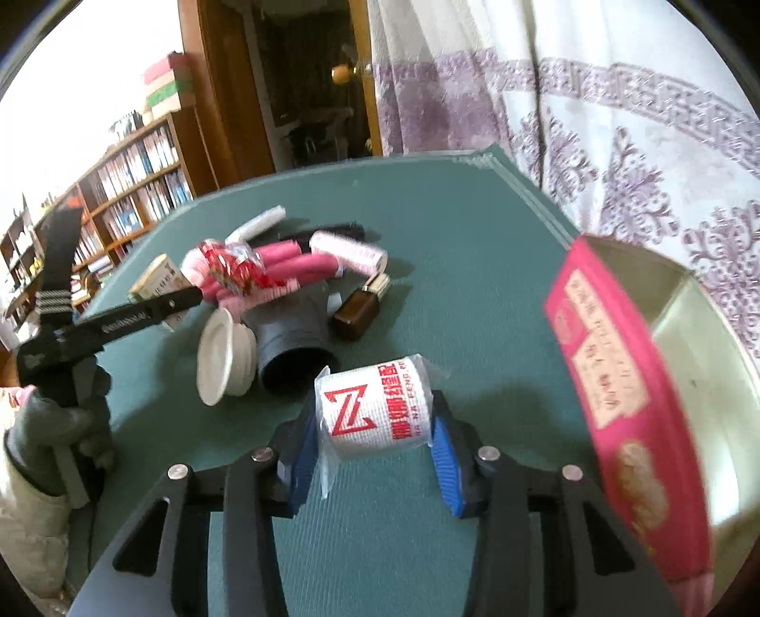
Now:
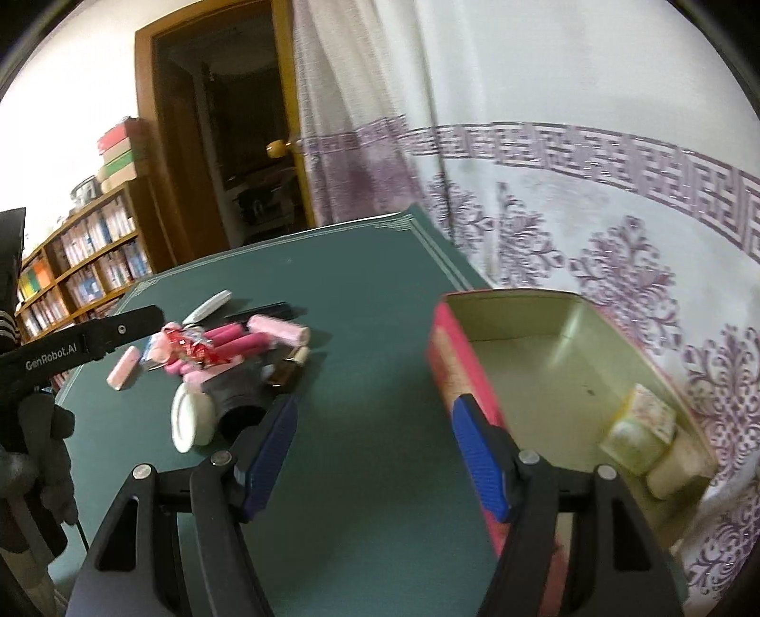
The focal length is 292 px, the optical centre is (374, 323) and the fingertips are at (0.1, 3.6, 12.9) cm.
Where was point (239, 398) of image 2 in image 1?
[293, 335]
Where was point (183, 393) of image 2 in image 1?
[216, 325]
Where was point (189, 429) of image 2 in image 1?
[221, 374]
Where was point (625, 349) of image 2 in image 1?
[729, 343]
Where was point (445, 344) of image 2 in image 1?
[585, 295]
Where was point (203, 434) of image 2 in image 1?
[238, 382]
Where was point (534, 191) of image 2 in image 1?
[656, 145]
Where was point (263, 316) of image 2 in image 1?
[330, 234]
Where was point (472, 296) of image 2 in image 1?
[609, 244]
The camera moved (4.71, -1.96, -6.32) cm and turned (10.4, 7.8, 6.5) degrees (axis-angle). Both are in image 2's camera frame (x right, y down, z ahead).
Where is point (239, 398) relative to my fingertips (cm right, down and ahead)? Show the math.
In image 1: (293, 335)
Lens distortion: too large to triangulate
Depth by eye ≈ 21.3 cm
Right of the camera ≈ -11.0 cm
Down from the camera ≈ 6.0 cm
Offset = (right, down, depth) - fingertips = (-11.0, 6.0, 21.3) - (0.1, 3.6, 12.9) = (-11.1, 2.4, 8.4) cm
Is that point where the fingertips would close? no
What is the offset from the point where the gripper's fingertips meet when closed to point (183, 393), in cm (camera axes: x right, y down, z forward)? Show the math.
In image 1: (216, 325)
Lens distortion: too large to triangulate
Depth by eye ≈ 22.8 cm
Right of the camera ≈ -18.2 cm
Down from the camera ≈ 6.7 cm
Offset = (right, down, depth) - fingertips = (-18.2, 6.7, 22.8) - (0.1, 3.6, 12.9) = (-18.3, 3.1, 9.9) cm
Is that point where the fingertips would close? no
